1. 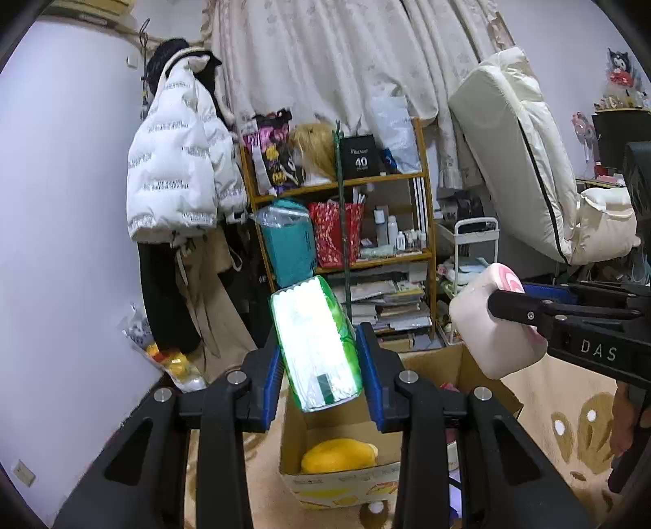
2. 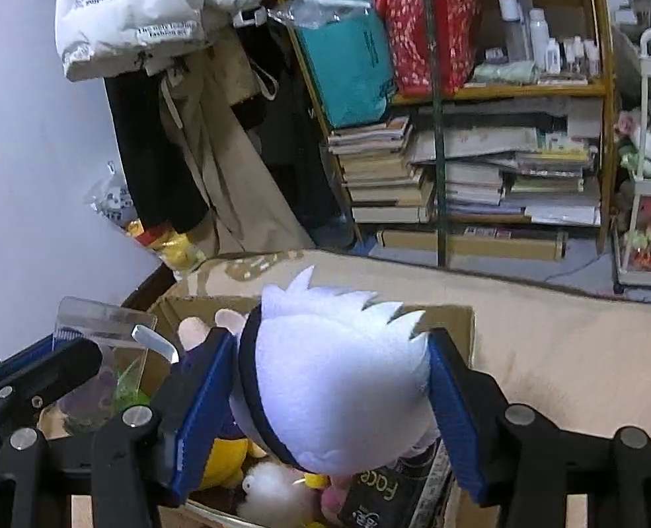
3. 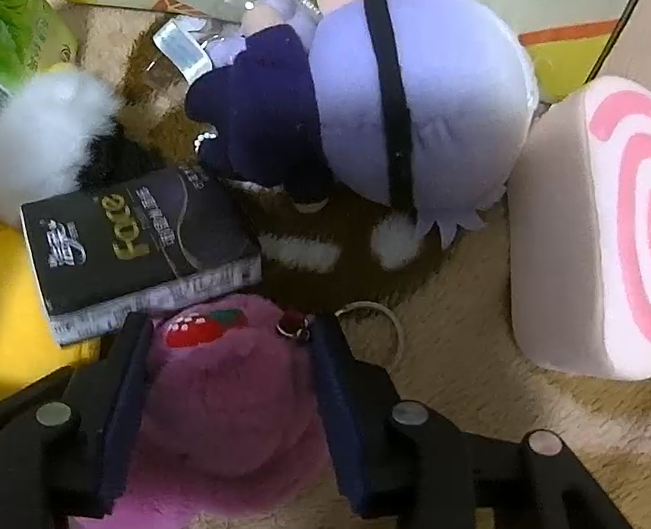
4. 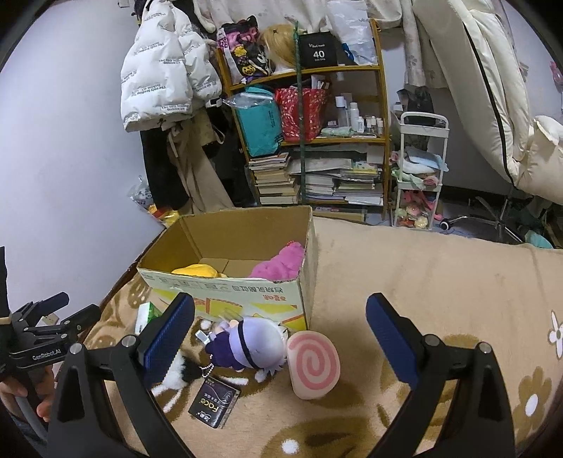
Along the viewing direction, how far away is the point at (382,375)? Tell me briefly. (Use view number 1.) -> Looks like 76mm.
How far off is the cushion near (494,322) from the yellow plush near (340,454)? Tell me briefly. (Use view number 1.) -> Approximately 214mm.
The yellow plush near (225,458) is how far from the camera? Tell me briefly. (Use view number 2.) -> 259mm from the camera.
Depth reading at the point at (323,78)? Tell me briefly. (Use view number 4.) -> The camera is 749mm from the point at (323,78).
